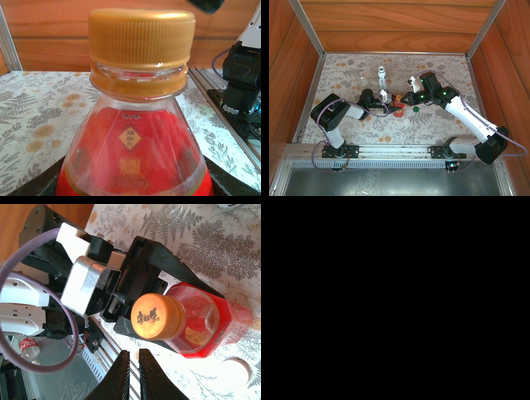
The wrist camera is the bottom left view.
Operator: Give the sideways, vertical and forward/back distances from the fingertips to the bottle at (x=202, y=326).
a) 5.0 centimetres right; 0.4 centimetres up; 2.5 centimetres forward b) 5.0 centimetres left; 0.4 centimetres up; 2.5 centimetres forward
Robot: a
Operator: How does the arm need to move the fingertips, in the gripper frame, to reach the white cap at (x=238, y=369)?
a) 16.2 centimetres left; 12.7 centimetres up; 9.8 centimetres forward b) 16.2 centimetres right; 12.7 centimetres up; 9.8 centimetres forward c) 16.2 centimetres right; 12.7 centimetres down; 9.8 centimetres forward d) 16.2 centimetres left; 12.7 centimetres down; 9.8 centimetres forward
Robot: c
